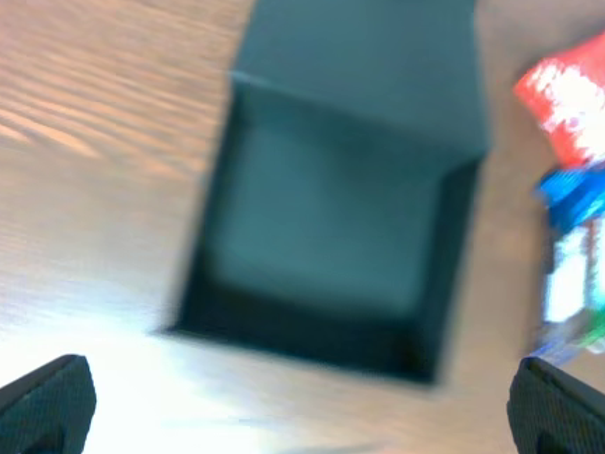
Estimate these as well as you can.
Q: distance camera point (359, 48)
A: 0.353 m.
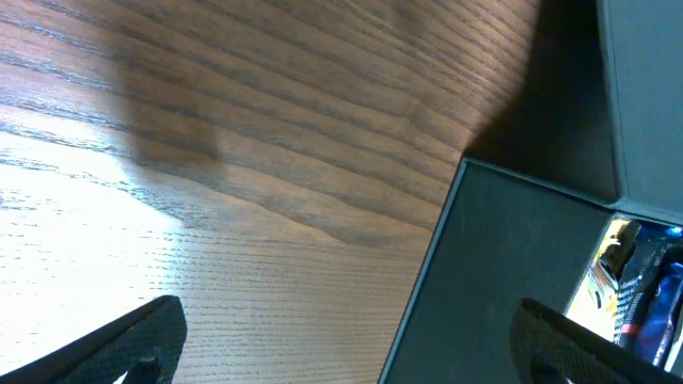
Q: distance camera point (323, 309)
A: 0.194 m.
